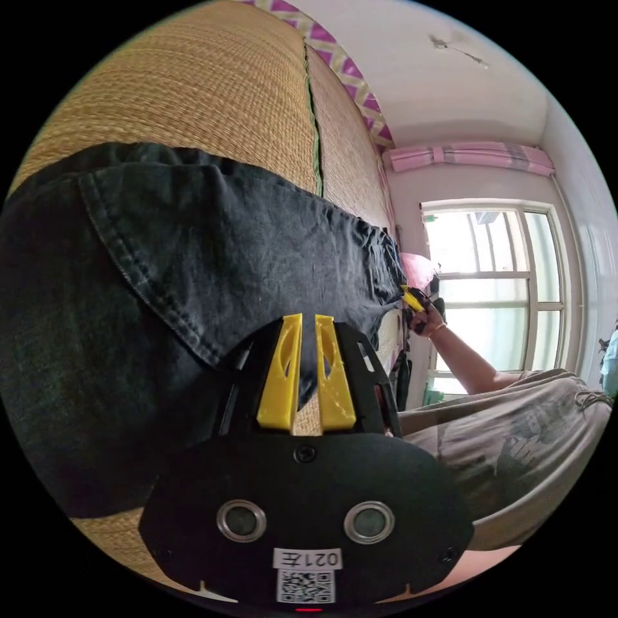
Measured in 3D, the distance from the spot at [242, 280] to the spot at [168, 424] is 14.7 cm.
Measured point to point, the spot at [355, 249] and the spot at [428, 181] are 211.1 cm apart.
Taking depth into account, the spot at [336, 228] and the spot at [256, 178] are 22.5 cm apart.
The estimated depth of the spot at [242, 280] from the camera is 17.2 cm.
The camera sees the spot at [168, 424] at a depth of 10.1 cm.
